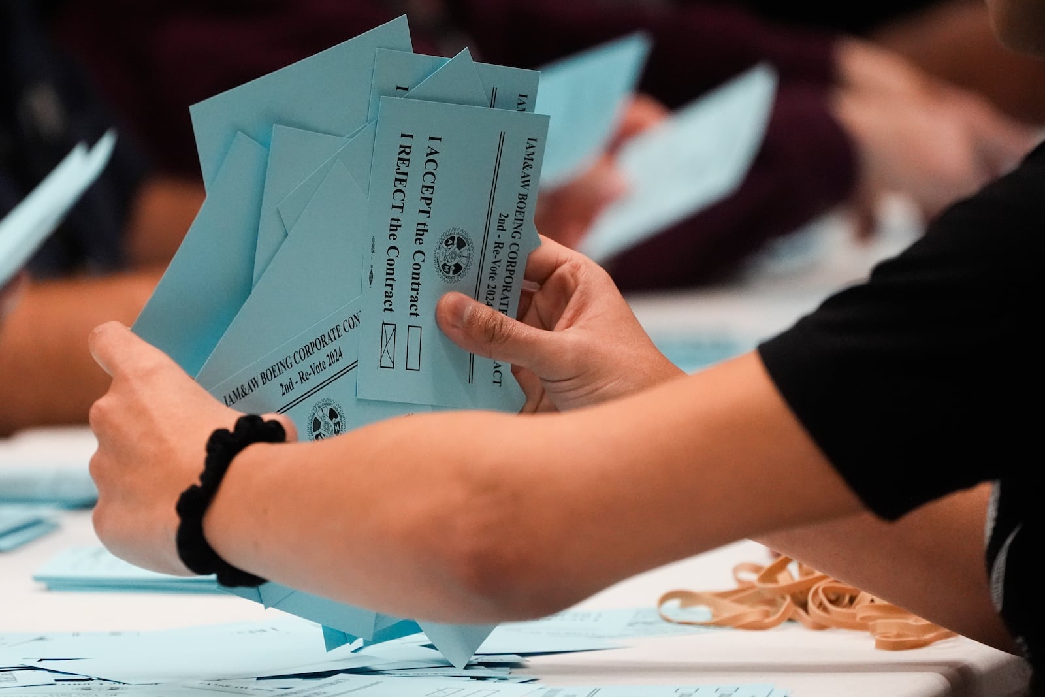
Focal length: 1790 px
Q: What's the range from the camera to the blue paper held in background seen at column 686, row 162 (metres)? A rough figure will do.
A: about 0.96 m
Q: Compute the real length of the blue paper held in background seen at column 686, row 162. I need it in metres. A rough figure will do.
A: about 0.14 m
